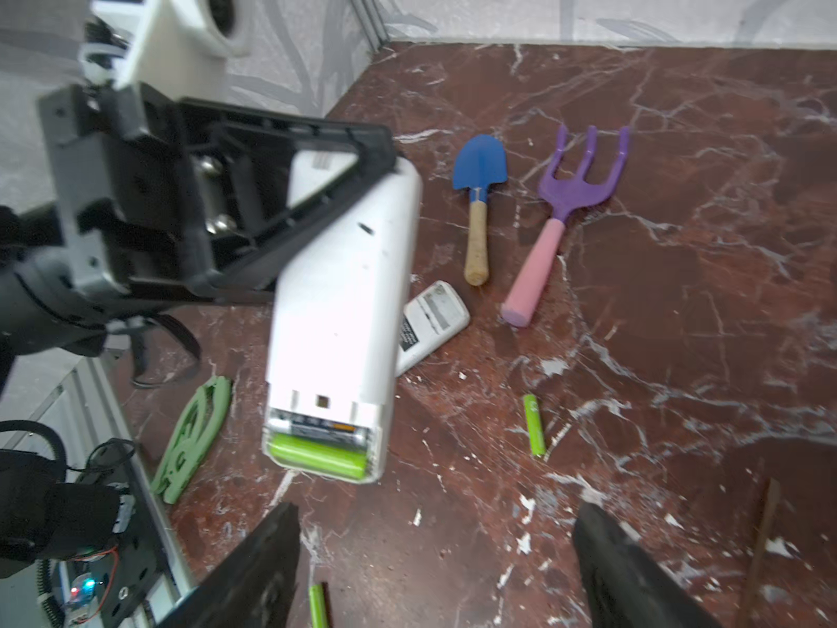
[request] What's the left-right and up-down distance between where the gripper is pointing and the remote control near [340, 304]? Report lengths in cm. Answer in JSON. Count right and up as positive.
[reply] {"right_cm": -3.2, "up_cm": 3.2}
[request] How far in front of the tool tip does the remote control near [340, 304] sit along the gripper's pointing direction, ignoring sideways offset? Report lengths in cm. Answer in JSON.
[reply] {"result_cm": 5.8}
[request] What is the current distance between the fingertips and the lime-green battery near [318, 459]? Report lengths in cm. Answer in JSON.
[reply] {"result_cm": 5.6}
